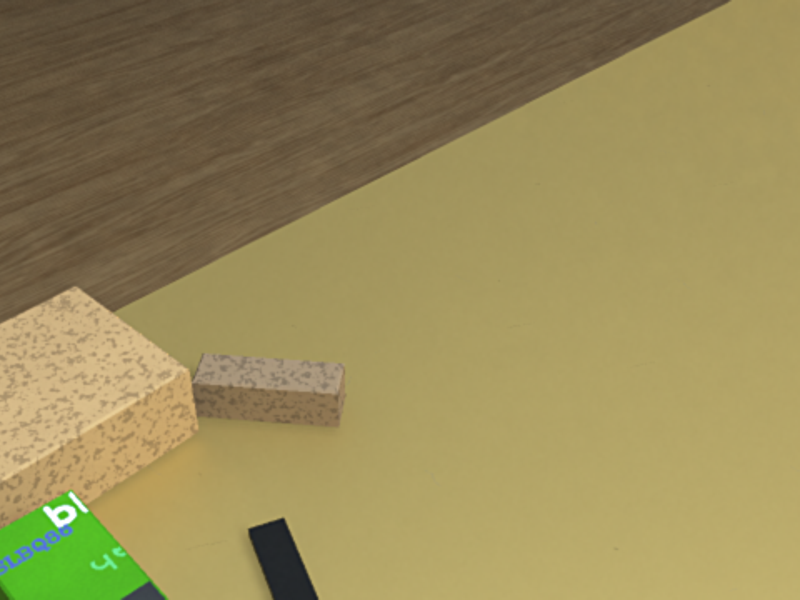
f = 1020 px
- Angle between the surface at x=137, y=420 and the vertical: 0 degrees
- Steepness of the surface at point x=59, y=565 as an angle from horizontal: 0 degrees
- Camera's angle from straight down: 52 degrees
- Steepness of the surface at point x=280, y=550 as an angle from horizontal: 0 degrees
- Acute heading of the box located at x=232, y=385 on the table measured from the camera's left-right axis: 6 degrees
